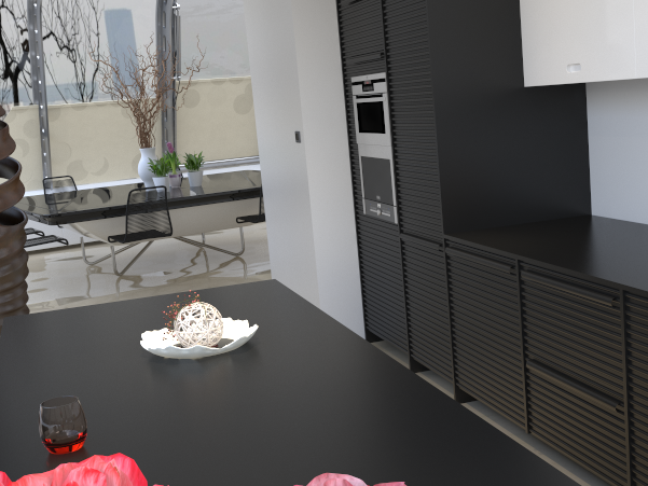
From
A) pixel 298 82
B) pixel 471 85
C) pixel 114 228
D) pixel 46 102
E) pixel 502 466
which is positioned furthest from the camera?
pixel 46 102

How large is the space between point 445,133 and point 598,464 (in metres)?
1.77

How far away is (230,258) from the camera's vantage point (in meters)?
9.98

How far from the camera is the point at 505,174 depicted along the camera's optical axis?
4.61m

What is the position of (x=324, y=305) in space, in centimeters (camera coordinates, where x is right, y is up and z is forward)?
(0, -39, 593)

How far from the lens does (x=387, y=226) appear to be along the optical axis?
17.7 feet

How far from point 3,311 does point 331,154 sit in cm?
298

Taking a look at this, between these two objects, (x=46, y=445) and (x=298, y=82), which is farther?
(x=298, y=82)

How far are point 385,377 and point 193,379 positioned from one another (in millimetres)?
509

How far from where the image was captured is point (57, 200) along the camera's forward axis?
9687 mm

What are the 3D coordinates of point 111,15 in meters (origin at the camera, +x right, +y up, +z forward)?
(-2.55, 2.74, 11.77)

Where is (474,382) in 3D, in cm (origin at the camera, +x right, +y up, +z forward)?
(71, -65, 444)

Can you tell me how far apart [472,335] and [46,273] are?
671 centimetres

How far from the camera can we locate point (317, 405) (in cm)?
217

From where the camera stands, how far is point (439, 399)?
213 centimetres

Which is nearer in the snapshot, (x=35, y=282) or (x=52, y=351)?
(x=52, y=351)

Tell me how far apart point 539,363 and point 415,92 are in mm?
1588

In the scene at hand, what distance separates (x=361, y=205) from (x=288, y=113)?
81 cm

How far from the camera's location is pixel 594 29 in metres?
3.93

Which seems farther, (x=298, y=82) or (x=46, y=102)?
(x=46, y=102)

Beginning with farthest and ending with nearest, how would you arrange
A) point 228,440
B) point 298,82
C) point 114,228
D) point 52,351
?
point 114,228 → point 298,82 → point 52,351 → point 228,440

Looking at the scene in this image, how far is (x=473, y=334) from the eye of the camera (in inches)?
172

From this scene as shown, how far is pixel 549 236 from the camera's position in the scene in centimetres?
421
